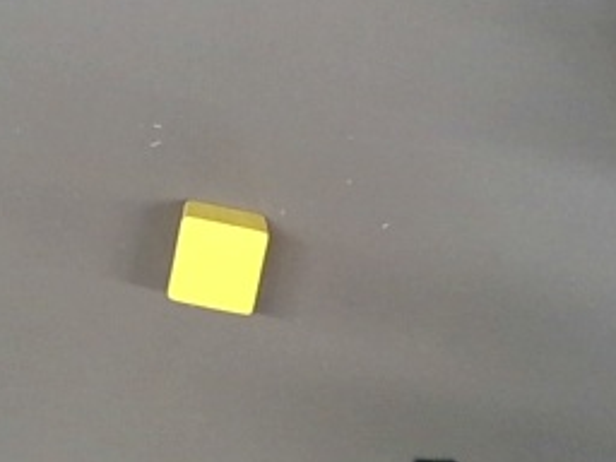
Jaw opening for the yellow block at (x=220, y=246), in inches? Return JSON.
Answer:
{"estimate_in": 2.0}
Distance of the yellow block at (x=220, y=246) from the lens, in inches? Return JSON.
Answer:
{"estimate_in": 20.5}
